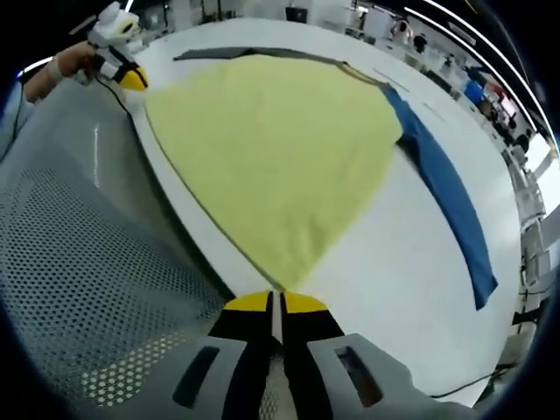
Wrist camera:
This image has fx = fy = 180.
depth from camera for the spot at 256,150
Report lengths in centimeters.
17.8 cm
Guess how far the spot at 236,294 is from the lens. Report lengths in centimeters.
12.2 cm
Depth ordering question: the spot at 224,69 in front of the spot at 377,251 relative to the camera?
No
If I'm looking through this camera, how far away is the spot at 202,166 (centimeters)?
16.7 cm
